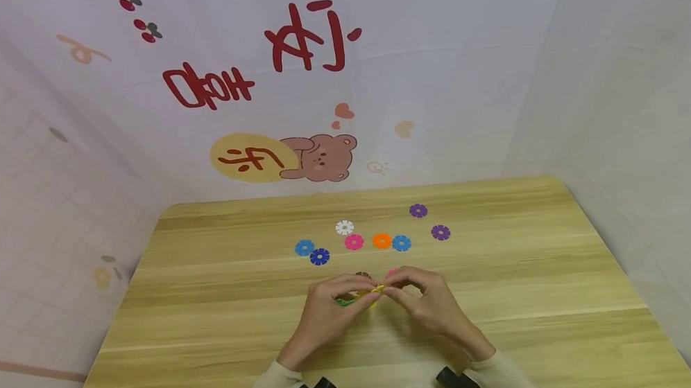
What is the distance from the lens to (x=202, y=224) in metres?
0.80

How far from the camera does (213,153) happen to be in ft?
2.28

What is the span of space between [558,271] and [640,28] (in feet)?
1.65

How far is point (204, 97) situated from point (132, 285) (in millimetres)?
463

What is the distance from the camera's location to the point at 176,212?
83.7 centimetres

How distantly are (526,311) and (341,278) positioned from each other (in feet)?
1.23

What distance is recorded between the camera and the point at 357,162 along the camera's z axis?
74.6cm

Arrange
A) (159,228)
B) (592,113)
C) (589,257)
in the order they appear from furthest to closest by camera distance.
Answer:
(159,228)
(589,257)
(592,113)

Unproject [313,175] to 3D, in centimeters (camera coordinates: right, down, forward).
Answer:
(-7.4, -5.0, 75.2)

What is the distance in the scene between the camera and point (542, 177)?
0.77 metres

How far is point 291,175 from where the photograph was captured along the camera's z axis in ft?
2.50

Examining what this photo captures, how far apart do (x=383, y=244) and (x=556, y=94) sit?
481 millimetres

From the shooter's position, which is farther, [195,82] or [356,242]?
[356,242]

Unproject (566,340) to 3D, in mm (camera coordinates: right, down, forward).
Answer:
(388, 287, 562)

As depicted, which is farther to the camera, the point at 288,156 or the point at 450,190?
the point at 450,190

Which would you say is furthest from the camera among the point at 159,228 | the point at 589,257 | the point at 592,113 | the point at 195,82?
the point at 159,228

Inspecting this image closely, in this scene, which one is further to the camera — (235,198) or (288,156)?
(235,198)

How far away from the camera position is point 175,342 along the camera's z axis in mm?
627

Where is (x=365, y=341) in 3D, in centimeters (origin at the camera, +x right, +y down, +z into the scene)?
(3.7, 29.3, 60.2)

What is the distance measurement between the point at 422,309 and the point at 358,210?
342 mm

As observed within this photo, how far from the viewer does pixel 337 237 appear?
2.432 ft

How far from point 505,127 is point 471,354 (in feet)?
1.58

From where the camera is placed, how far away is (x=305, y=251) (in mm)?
727
